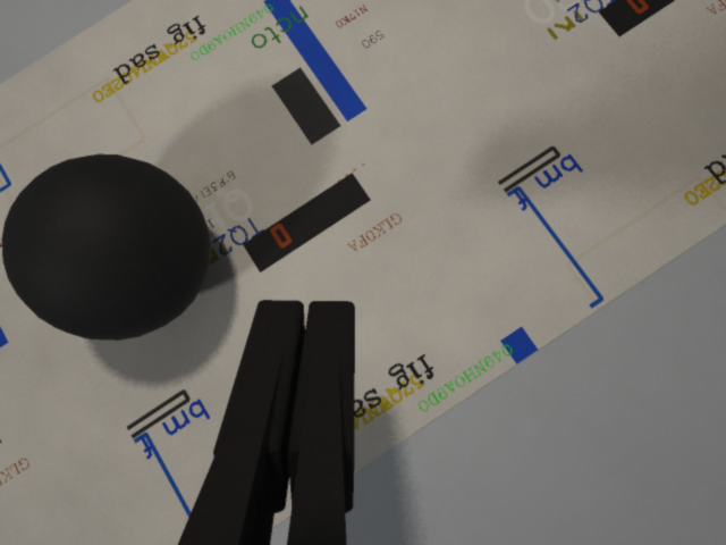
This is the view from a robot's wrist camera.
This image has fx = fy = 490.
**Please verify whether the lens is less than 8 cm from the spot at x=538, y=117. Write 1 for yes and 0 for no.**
0

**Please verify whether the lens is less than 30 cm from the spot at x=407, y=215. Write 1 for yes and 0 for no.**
1

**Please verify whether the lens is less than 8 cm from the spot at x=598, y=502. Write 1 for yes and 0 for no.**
0

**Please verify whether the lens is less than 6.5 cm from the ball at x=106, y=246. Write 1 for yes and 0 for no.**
0

